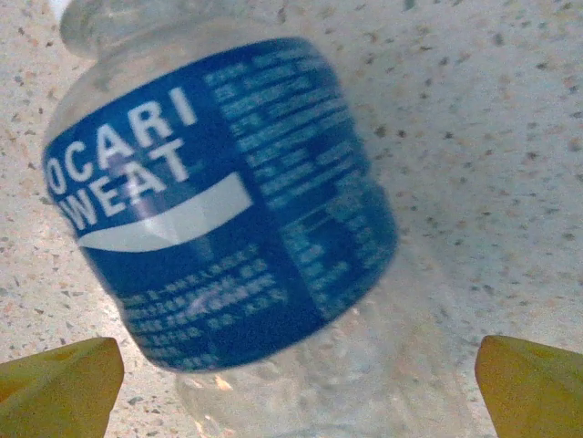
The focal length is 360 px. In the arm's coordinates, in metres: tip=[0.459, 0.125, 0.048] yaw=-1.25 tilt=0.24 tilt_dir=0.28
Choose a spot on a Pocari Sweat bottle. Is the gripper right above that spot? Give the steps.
Pocari Sweat bottle: pixel (219, 201)
Where the gripper would land: (296, 302)
Error right in the image ≈ -0.014 m
Error up in the image ≈ 0.044 m
Image right, in the arm's axes = (cos(yaw), sin(yaw)) = (cos(-1.25), sin(-1.25)) = (0.315, -0.949)
Image up, in the arm's axes = (-sin(yaw), cos(yaw)) = (0.949, 0.315)
Move = error right × image right + error up × image up = -0.014 × (0.315, -0.949) + 0.044 × (0.949, 0.315) = (0.037, 0.027) m
New position = tip + move = (0.459, 0.125) + (0.037, 0.027) = (0.496, 0.152) m
Length of the move = √(0.037² + 0.027²) = 0.046 m
Lined up (within 0.02 m)? 0.046 ≥ 0.02, so no
